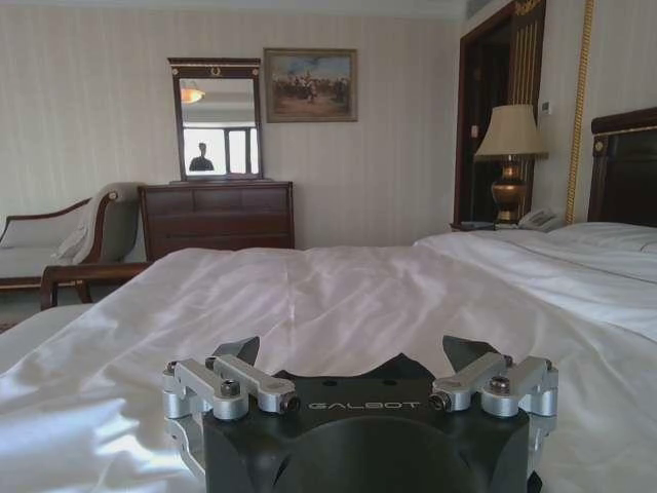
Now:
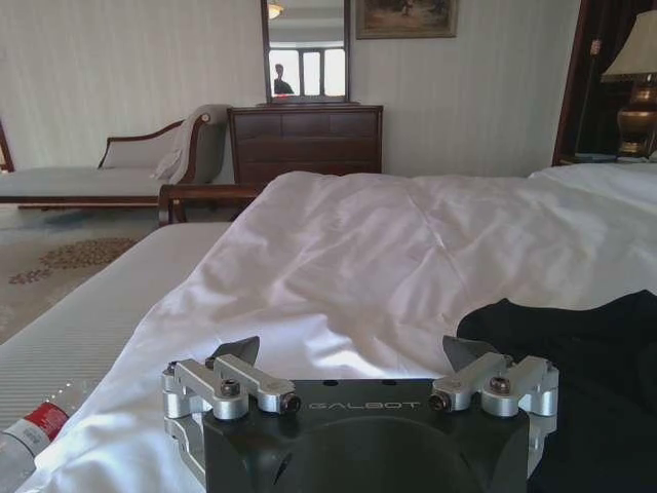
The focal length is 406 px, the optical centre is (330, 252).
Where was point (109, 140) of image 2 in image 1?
[9, 218]
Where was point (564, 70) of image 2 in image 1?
[452, 149]
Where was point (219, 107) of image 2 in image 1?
[128, 185]
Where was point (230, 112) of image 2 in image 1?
[141, 189]
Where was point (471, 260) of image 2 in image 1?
[312, 331]
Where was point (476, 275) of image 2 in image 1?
[309, 346]
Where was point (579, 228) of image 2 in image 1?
[426, 293]
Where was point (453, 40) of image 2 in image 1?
[355, 124]
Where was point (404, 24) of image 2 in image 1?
[310, 109]
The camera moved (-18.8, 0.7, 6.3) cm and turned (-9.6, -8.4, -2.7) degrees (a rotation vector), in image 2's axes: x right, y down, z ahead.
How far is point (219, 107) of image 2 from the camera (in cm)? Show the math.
Same point in image 1: (128, 185)
Lens distortion: small
With the camera's turn undone = (128, 185) rotated by (9.6, 8.4, 2.7) degrees = (196, 111)
Parallax in x = 196 - 219 = -23 px
Pixels from centre = 196 - 330 = -134 px
Depth = (focal length * move right - pixels from centre * move ahead) / parallax = (406 * (-18.8) - (-134) * 6.3) / (-23) = (-7632.8 - (-844.2)) / (-23) = -6788.6 / (-23) = 295.2 cm
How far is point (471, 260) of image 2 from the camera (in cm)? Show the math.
Same point in image 1: (312, 331)
Lens distortion: small
With the camera's turn undone = (312, 331) rotated by (9.6, 8.4, 2.7) degrees = (370, 263)
Parallax in x = 370 - 471 = -101 px
Pixels from centre = 370 - 330 = 40 px
Depth = (focal length * move right - pixels from centre * move ahead) / parallax = (406 * (-18.8) - 40 * 6.3) / (-101) = (-7632.8 - 252) / (-101) = -7884.8 / (-101) = 78.1 cm
